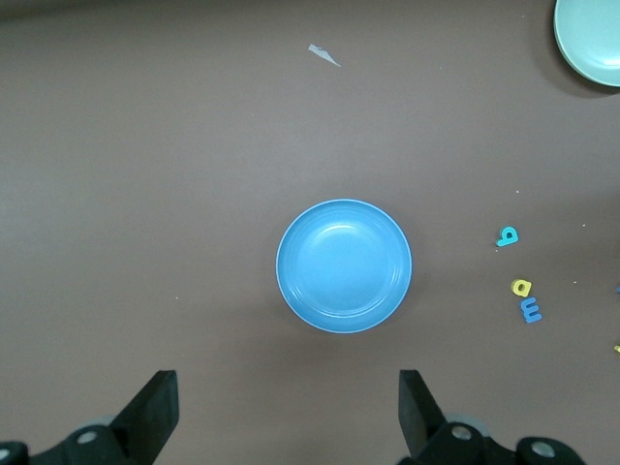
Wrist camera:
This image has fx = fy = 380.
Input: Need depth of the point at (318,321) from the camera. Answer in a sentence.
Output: Looking through the camera, the point at (318,321) is about 56.1 cm away.
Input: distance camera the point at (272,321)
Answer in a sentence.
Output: In this image, the depth of the point at (272,321) is roughly 58.1 cm.
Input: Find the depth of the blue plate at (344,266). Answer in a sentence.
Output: The camera sees the blue plate at (344,266) at a depth of 56.5 cm.
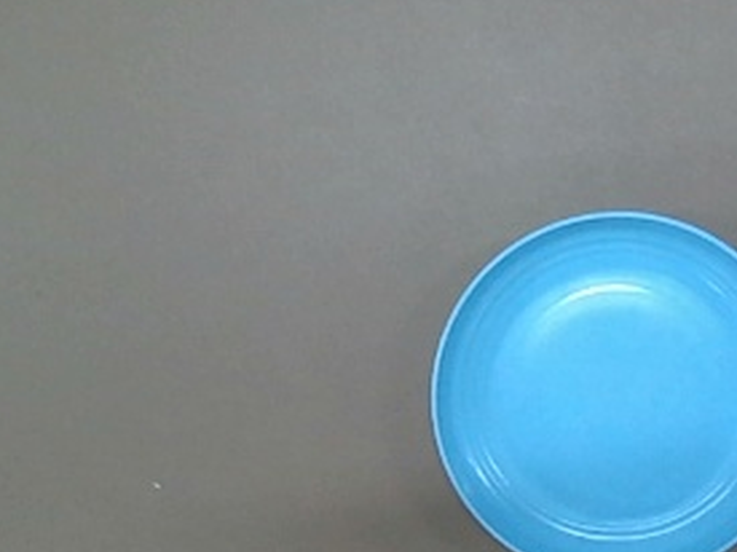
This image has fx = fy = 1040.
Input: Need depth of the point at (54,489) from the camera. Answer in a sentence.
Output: Looking through the camera, the point at (54,489) is about 61.4 cm away.
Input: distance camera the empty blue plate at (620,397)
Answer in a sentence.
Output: In this image, the depth of the empty blue plate at (620,397) is roughly 54.8 cm.
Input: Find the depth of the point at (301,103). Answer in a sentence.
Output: The camera sees the point at (301,103) at a depth of 58.1 cm.
